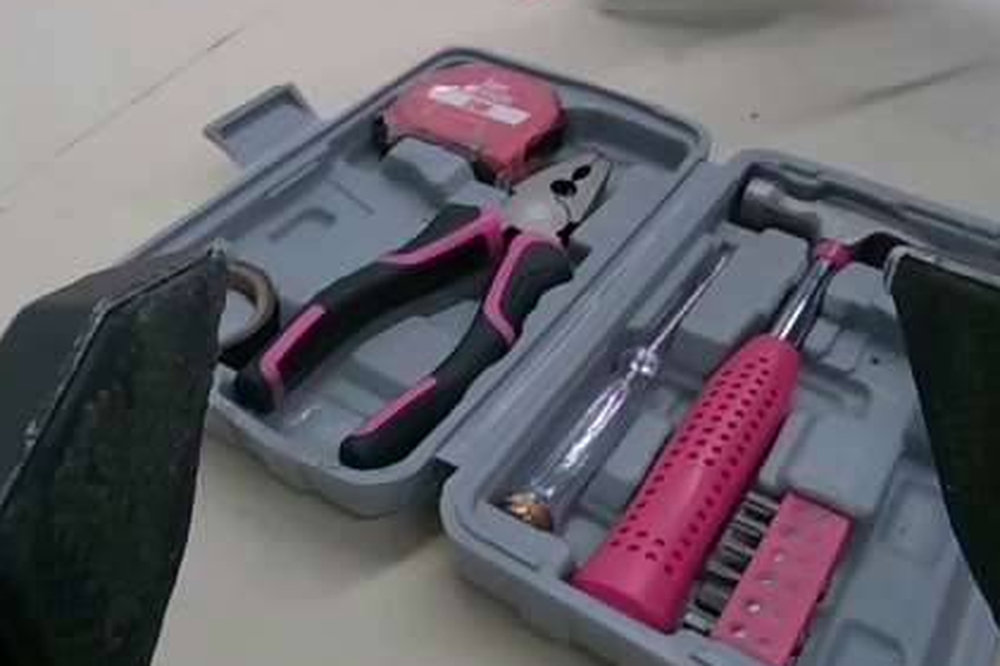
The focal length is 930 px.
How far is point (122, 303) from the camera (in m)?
0.073
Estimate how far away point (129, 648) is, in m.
0.072
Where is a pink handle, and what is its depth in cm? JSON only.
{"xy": [641, 572], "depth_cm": 19.7}
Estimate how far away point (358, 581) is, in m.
0.216
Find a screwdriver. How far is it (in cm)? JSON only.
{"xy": [563, 476], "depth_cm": 22.4}
